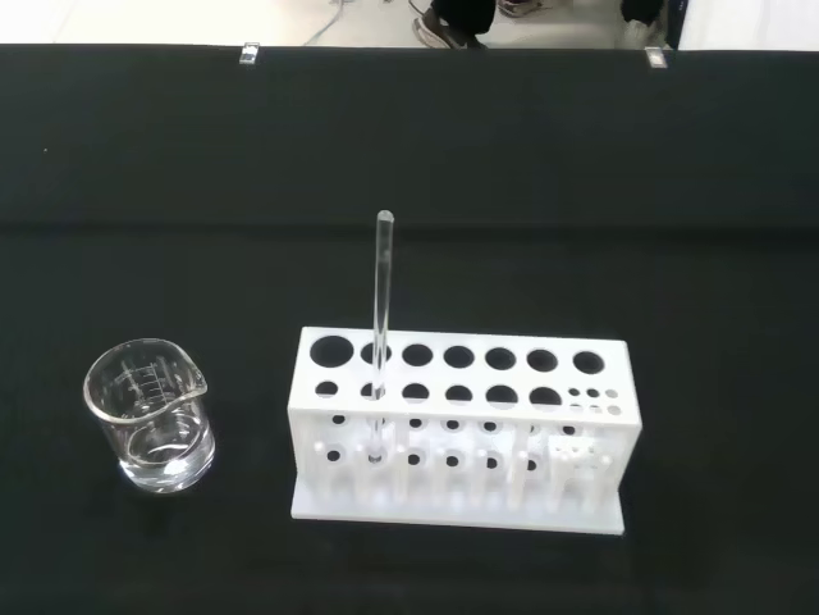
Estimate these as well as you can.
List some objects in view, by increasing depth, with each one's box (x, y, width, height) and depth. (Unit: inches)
glass stirring rod: [369, 210, 25, 253], 15.3 in
white test tube rack: [288, 328, 353, 206], 20.5 in
clear glass beaker: [83, 338, 132, 155], 22.2 in

